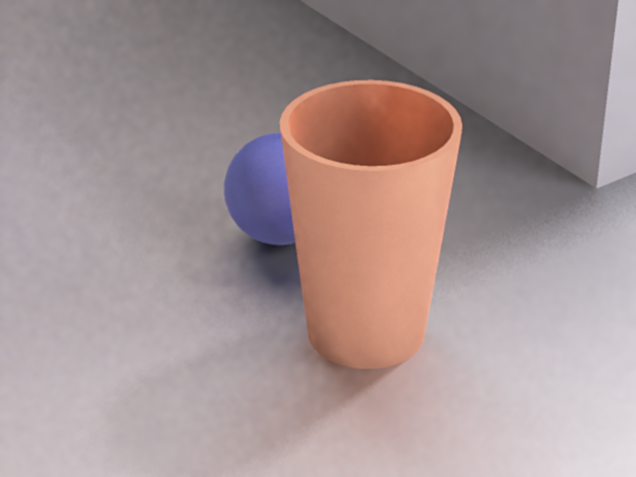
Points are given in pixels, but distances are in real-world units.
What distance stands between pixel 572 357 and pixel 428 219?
0.296 feet

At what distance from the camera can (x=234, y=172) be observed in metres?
0.656

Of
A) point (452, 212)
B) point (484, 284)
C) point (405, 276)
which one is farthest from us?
point (452, 212)

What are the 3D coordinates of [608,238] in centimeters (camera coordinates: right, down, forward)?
(12.5, 0.0, 68.1)

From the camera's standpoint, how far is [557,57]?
708 mm

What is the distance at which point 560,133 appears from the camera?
723 millimetres

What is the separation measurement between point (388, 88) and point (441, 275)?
0.097 metres

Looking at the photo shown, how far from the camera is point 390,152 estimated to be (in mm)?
609

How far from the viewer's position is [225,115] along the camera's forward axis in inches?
30.31

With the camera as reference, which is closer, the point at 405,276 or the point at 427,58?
the point at 405,276

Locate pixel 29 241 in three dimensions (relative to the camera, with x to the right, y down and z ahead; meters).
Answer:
(-0.124, 0.002, 0.678)

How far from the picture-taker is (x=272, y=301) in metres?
0.642

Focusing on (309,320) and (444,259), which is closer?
(309,320)

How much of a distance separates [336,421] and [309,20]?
1.095ft

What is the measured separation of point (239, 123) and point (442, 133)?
0.646ft

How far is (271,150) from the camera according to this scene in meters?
0.651

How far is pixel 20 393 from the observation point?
0.594 metres

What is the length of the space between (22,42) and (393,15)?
197 mm

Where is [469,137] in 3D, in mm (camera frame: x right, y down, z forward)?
(72, -48, 752)

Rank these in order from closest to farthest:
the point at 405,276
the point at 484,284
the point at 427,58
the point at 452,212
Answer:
the point at 405,276
the point at 484,284
the point at 452,212
the point at 427,58

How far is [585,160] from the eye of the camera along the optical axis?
2.345 feet

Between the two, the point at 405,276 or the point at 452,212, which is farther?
the point at 452,212

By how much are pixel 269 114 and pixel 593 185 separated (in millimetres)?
163
